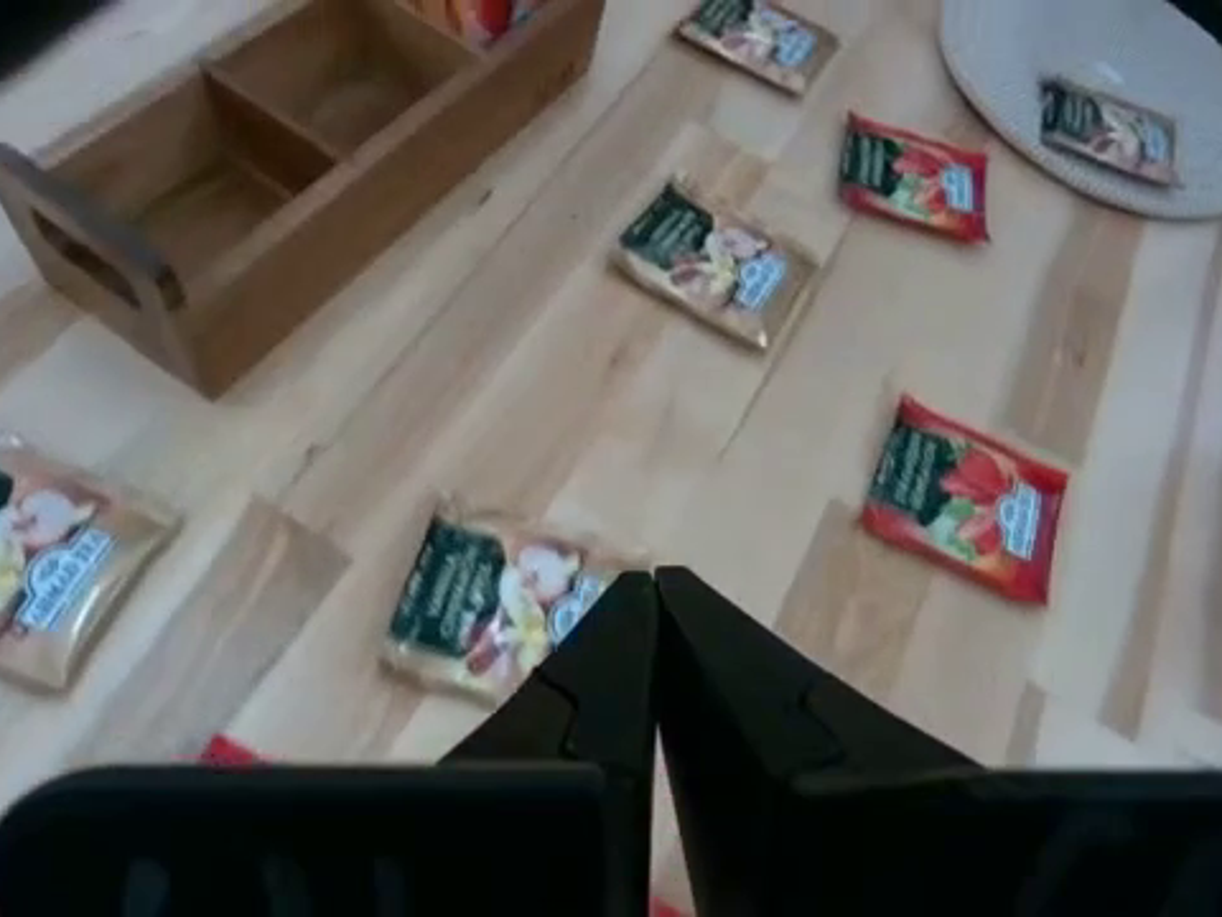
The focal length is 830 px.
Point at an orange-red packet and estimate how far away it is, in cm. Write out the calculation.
Location: (966, 497)
Edge pixels: (879, 459), (1054, 541)
Span in pixels = √((1054 − 879)² + (541 − 459)²) = 193 px
True span ≈ 7.5 cm
Depth = focal length × true span ÷ span in pixels = 830 × 7.5 ÷ 193 = 32.3 cm
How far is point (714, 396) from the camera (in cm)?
32.4
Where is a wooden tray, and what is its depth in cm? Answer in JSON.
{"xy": [217, 202], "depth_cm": 31.3}
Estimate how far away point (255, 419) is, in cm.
28.5
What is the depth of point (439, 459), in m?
0.29
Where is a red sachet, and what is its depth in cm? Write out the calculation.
Location: (910, 177)
Edge pixels: (842, 158), (983, 200)
Span in pixels = √((983 − 842)² + (200 − 158)²) = 147 px
True span ≈ 7.2 cm
Depth = focal length × true span ÷ span in pixels = 830 × 7.2 ÷ 147 = 40.7 cm
